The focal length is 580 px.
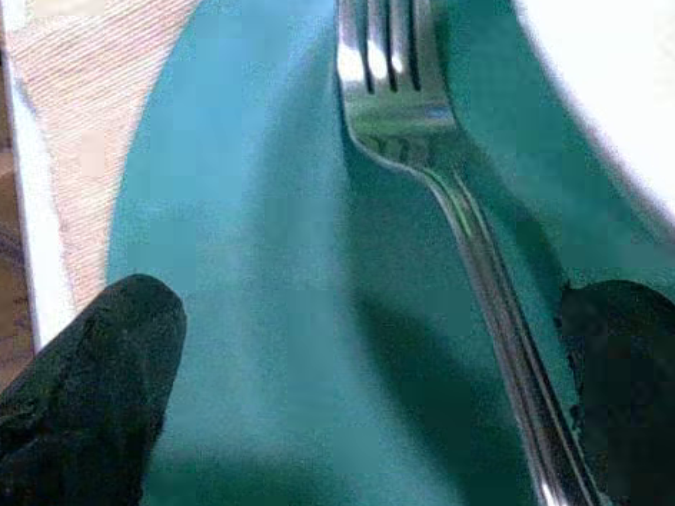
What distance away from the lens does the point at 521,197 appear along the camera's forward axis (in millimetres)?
111

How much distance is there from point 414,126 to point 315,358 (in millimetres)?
51

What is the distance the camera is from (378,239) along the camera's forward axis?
0.112m

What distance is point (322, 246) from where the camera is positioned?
11.6 centimetres

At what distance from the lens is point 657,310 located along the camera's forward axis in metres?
0.078

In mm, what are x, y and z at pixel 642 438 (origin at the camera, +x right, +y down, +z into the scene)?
(40, 24, 75)

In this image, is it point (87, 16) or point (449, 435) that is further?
point (87, 16)

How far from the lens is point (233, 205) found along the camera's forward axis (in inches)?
4.92

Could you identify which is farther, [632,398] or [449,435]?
[449,435]

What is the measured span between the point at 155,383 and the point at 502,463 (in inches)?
2.26

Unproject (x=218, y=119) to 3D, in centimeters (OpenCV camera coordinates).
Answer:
(-2.6, -3.0, 12.8)

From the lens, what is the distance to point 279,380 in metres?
0.113

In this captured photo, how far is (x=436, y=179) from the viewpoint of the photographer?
4.46 inches

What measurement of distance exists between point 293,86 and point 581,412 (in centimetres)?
9.0

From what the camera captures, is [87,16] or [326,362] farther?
[87,16]

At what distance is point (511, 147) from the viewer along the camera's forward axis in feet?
0.378

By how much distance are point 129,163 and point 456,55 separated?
2.86 inches

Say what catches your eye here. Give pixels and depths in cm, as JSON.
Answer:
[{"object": "fork", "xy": [448, 167], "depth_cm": 11.4}]
